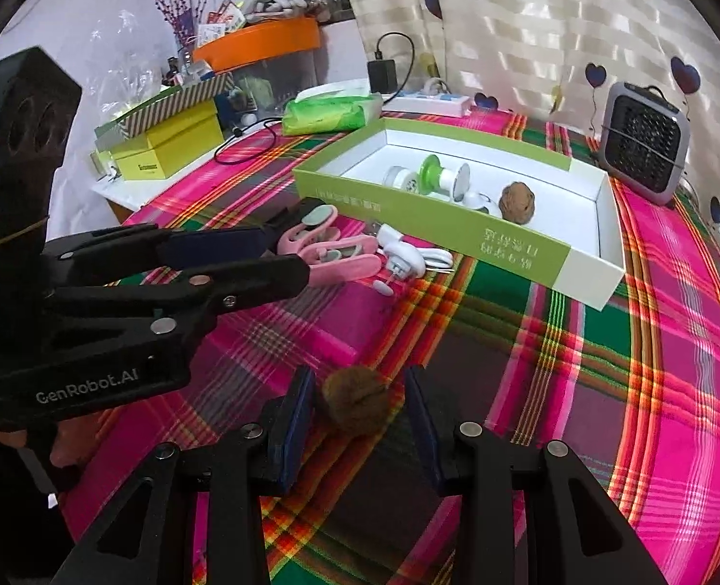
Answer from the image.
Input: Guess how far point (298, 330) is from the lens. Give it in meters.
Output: 0.158 m
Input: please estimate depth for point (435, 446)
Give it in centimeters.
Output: 7.2 cm
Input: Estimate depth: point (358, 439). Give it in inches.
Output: 4.6 in
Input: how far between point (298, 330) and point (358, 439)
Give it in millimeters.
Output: 67 mm
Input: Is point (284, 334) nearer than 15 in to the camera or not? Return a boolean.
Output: true
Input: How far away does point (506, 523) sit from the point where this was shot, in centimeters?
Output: 4.2 cm
